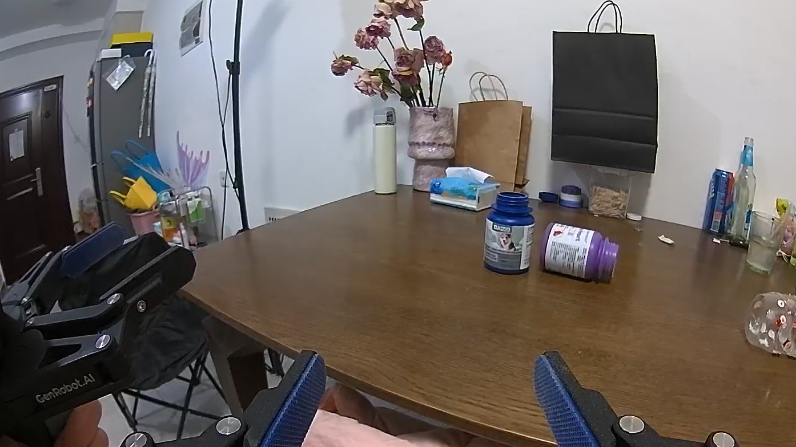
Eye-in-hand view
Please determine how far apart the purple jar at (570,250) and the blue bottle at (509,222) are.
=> Straight line: 90 mm.
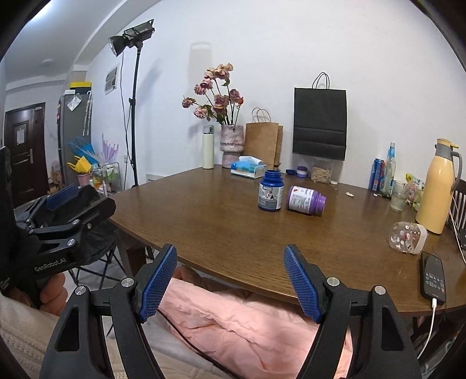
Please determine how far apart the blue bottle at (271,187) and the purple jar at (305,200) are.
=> Straight line: 97 mm.
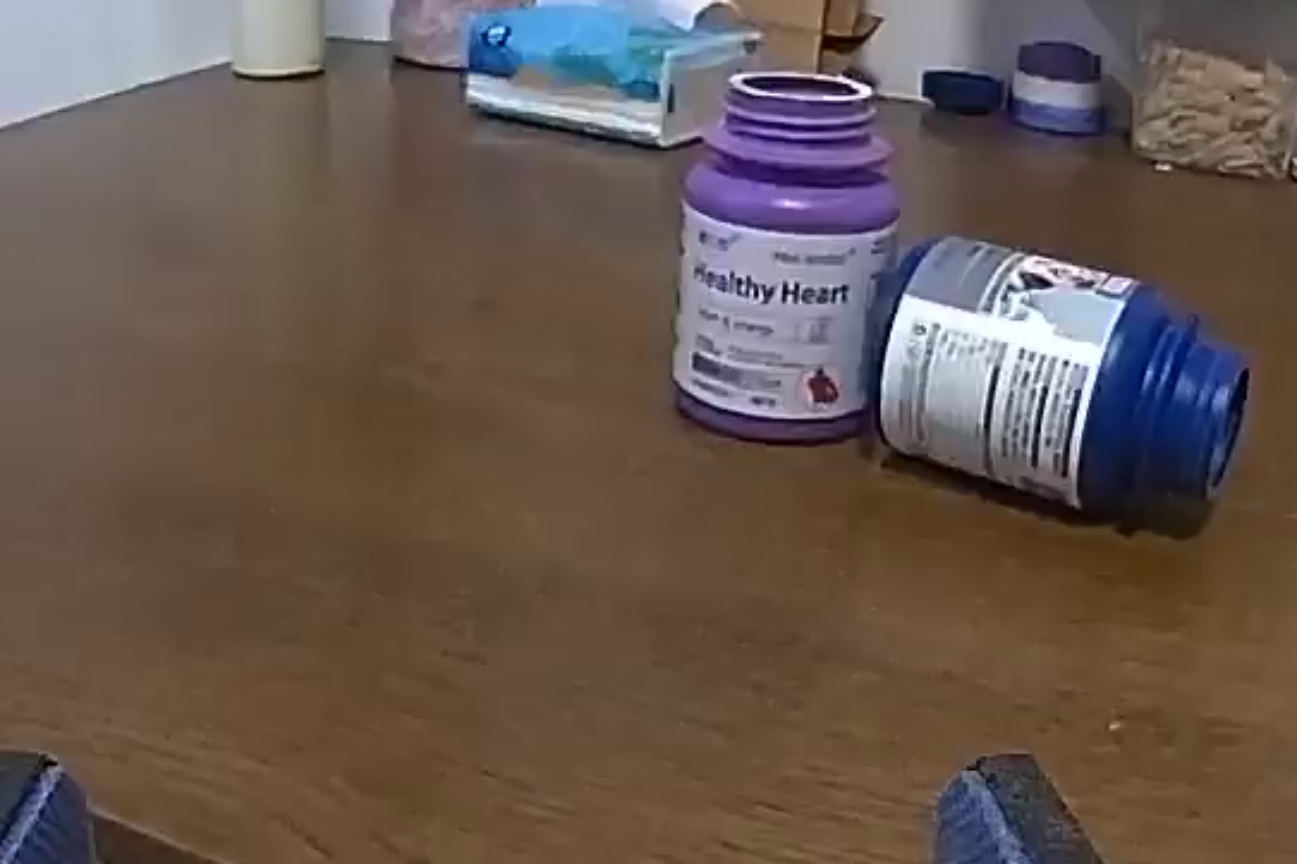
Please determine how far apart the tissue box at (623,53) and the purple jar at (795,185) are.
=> Straight line: 376 mm.
